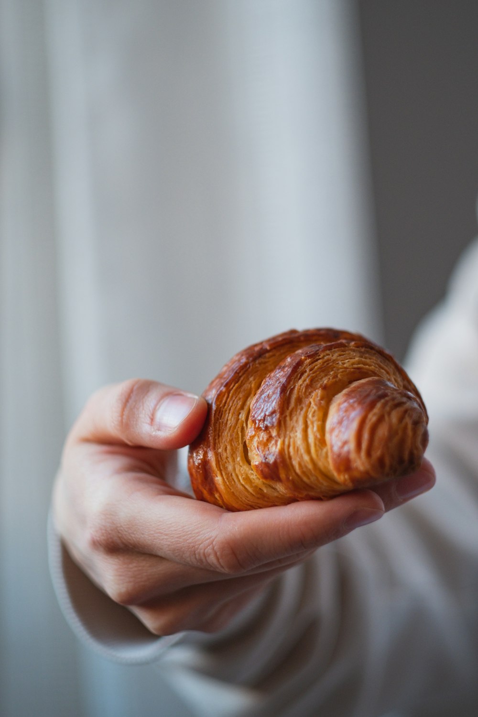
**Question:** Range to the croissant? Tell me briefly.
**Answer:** 302 mm from the camera.

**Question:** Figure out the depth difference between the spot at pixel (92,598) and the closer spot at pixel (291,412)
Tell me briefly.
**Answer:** 131 mm.

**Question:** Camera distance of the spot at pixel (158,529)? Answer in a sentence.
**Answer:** The camera is 345 mm from the spot at pixel (158,529).

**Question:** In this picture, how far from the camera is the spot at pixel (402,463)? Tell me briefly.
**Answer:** Maybe 284 mm.

